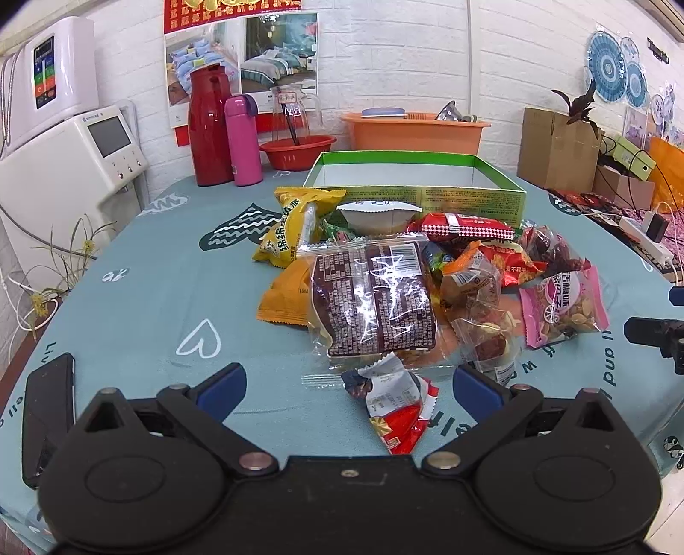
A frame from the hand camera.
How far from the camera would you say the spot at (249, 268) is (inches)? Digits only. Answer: 13.2
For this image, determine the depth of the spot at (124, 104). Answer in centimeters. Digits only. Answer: 56.3
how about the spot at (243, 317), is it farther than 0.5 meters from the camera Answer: No.
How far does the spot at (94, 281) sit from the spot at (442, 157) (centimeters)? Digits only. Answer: 57.7
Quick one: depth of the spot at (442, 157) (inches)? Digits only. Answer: 19.4
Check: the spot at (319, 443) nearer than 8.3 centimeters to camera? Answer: No.
